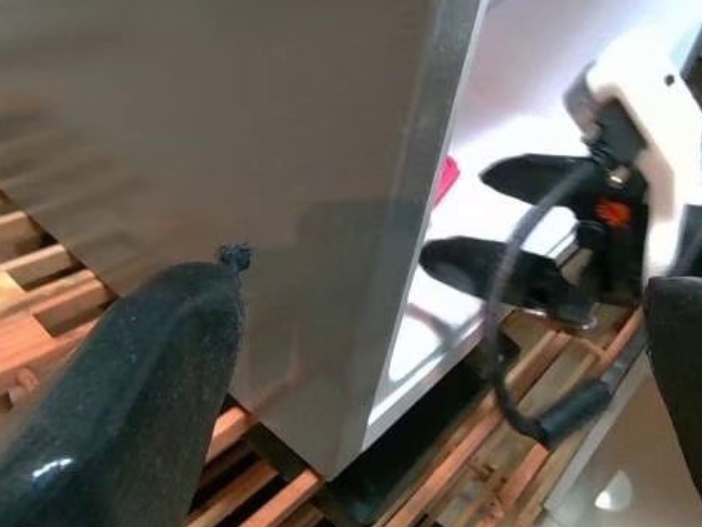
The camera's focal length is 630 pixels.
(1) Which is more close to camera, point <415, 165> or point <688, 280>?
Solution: Point <688, 280>.
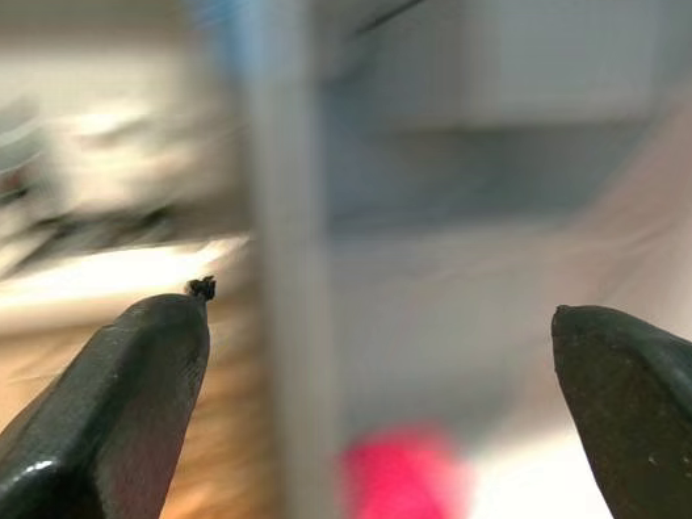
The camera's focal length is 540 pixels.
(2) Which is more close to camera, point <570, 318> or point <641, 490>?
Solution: Point <641, 490>.
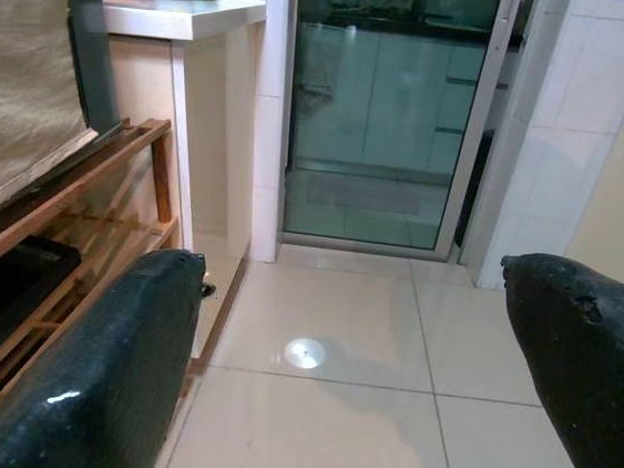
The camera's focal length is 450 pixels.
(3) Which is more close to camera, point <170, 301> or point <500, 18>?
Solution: Point <170, 301>.
